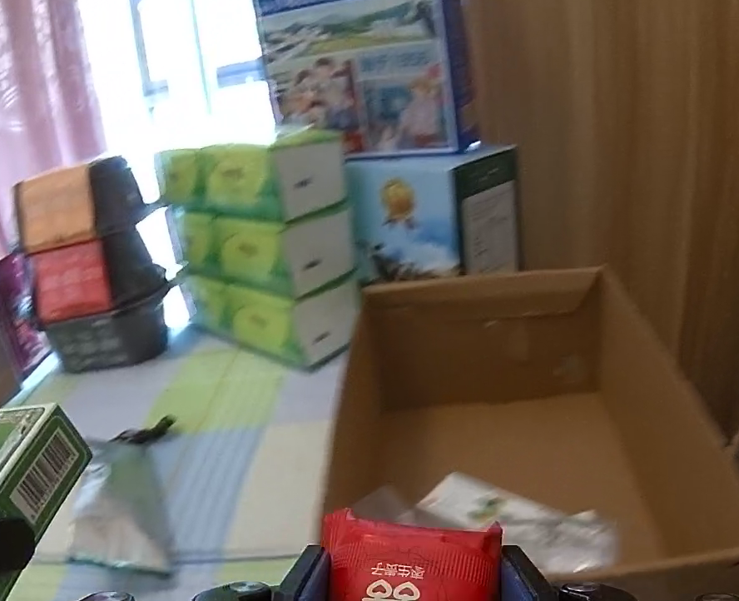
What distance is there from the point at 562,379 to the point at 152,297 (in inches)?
19.37

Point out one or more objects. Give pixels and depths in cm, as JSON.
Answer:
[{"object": "red sachet", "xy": [410, 586], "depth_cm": 11.8}]

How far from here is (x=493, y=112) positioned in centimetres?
75.4

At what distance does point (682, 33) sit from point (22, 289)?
0.95m

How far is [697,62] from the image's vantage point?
0.72m

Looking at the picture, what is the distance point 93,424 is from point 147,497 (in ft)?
0.68

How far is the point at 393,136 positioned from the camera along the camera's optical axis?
26.73 inches

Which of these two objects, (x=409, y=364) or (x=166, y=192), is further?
(x=166, y=192)

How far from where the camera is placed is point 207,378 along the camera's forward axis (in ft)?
2.33

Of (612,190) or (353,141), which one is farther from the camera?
(612,190)

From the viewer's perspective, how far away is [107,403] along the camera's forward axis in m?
0.69

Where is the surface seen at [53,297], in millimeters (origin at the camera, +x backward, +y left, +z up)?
(-717, 397, 17)

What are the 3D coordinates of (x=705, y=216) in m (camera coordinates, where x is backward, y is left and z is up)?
(-0.804, -0.477, 0.138)

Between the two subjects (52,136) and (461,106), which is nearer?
(461,106)

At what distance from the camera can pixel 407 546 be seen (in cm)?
12.7

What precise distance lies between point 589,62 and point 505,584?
29.83 inches

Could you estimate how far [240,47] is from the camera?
1.72 meters

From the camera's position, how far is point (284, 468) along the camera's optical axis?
1.775 ft
